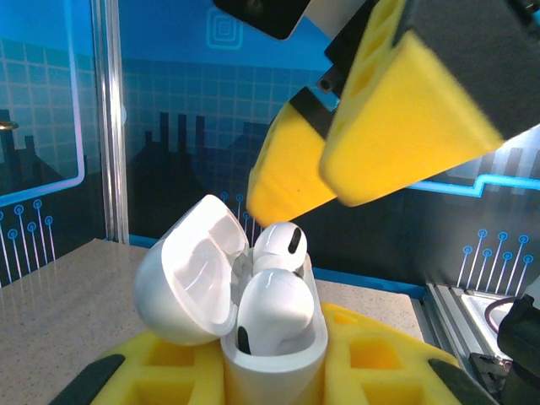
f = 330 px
Work out how far the lid at (189, 278) is from the camera's viewpoint. Measure in centimeters. Use a full sentence.
The camera depth at the lid at (189, 278) is 6.1 cm.
Quick one: depth of the spot at pixel (526, 240) (centimeters)? Use a full sentence.
The spot at pixel (526, 240) has a depth from the camera of 62.6 cm.
How much more depth does the spot at pixel (123, 109) have than the spot at pixel (409, 369) (centimeters)? Use a full sentence.
The camera's distance to the spot at pixel (123, 109) is greater than its distance to the spot at pixel (409, 369) by 68.0 cm.
How far off is the charging case at (271, 371) from whoever took this picture (centimeters)? Use a full sentence.
The distance between the lens and the charging case at (271, 371) is 5.5 cm.
I want to know how far the spot at pixel (55, 161) is from the camera. Measure in centimeters. Use a full sentence.
By my estimate, the spot at pixel (55, 161) is 63.2 cm from the camera.
